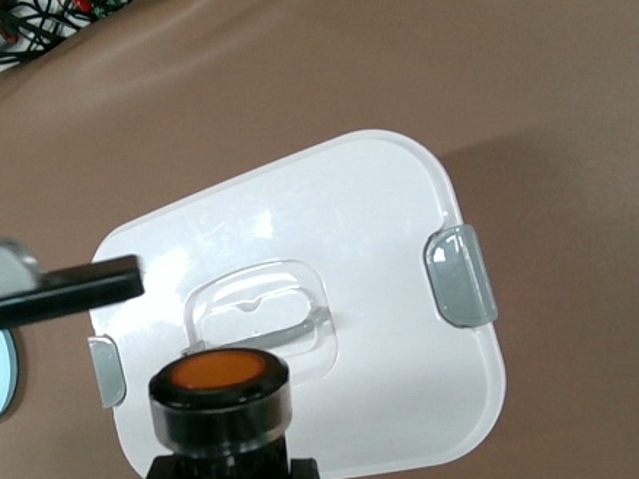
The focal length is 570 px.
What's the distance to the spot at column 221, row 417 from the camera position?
Around 11.9 cm.
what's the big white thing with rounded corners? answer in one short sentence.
it's a plastic storage box with its lid on.
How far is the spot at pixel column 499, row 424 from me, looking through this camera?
The spot at pixel column 499, row 424 sits about 50.6 cm away.
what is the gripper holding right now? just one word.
nothing
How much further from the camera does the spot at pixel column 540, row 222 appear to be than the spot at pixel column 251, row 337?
7.4 cm farther.
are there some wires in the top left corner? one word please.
yes
